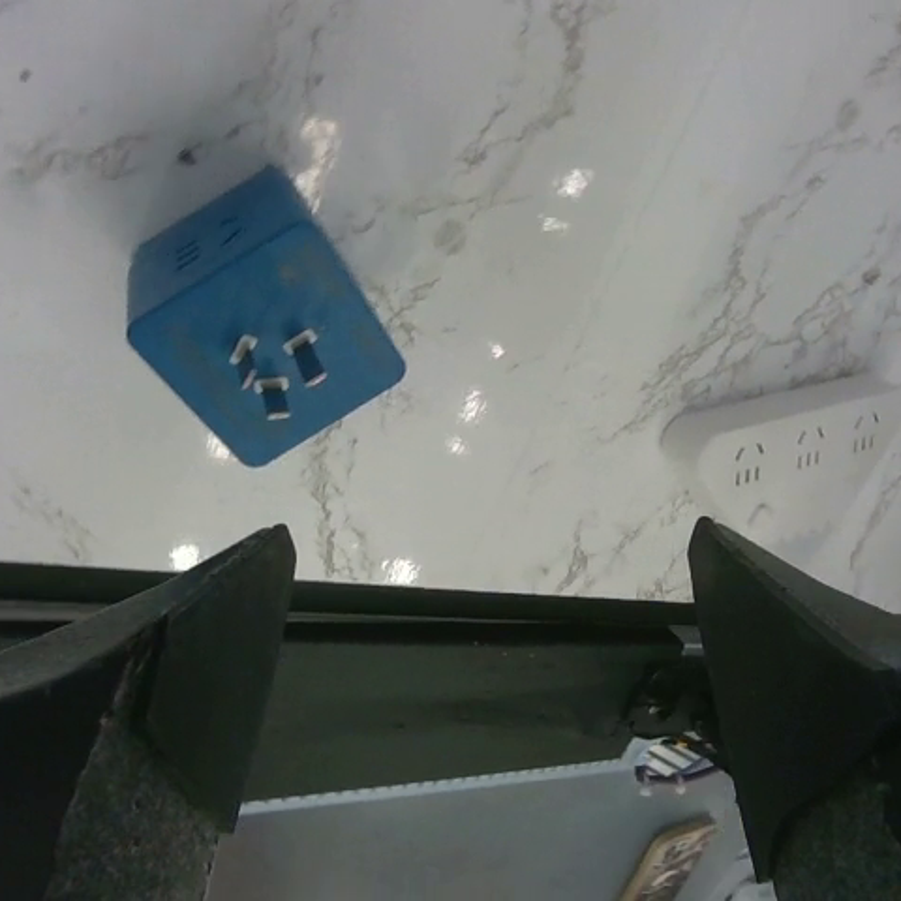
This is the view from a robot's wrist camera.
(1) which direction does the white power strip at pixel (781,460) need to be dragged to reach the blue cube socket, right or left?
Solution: left
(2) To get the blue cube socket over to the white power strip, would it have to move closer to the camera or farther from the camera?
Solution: farther
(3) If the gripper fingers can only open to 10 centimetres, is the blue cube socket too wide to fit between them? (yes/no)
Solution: no
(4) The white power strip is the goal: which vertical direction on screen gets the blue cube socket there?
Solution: down
